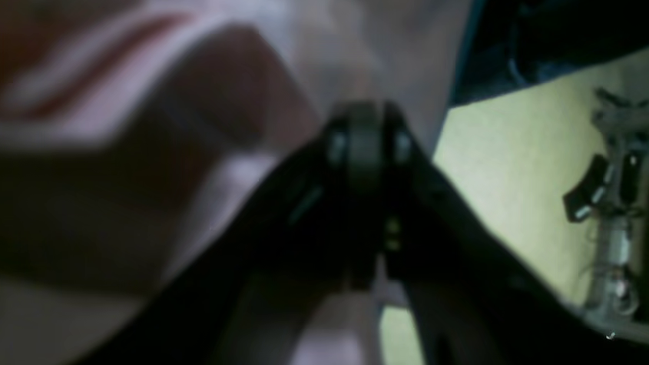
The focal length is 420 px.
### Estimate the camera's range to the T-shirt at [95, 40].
Roughly 9.9 centimeters

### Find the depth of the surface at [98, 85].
Roughly 9.9 centimeters

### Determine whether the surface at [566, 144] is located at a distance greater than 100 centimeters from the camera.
Yes

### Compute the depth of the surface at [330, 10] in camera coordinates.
Roughly 12.9 centimeters

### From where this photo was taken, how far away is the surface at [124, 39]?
Roughly 10.1 centimeters

